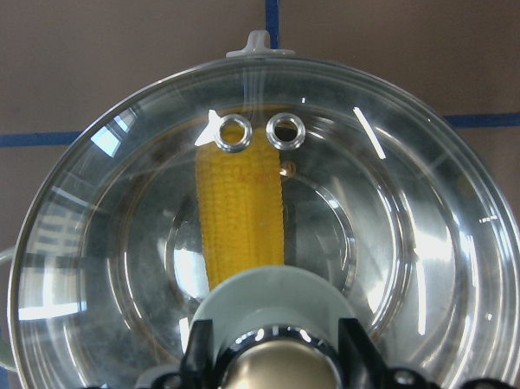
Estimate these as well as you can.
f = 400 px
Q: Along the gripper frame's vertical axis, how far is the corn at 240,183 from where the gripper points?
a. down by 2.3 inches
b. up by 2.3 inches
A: b.
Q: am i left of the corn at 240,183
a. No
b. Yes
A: a.
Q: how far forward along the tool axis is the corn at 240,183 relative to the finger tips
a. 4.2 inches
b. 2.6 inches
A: b.
